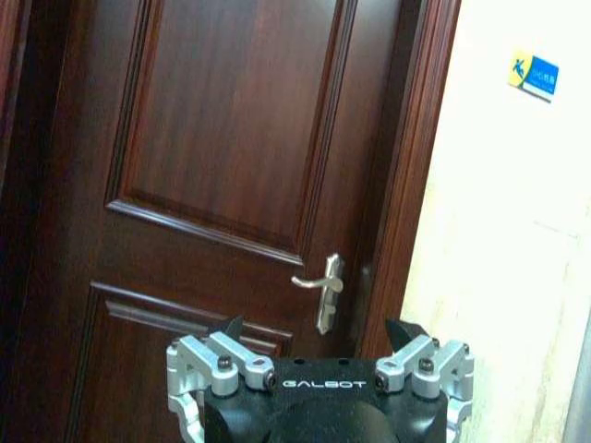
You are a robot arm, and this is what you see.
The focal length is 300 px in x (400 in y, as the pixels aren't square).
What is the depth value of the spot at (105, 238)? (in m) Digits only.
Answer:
0.629
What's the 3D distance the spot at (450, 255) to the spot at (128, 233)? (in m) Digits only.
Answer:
0.700
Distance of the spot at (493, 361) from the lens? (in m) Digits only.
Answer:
0.700
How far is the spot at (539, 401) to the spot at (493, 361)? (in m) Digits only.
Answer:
0.159
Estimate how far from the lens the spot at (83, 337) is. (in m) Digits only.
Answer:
0.630
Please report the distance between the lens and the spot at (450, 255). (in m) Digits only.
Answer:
0.665
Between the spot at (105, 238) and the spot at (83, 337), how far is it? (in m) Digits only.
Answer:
0.165
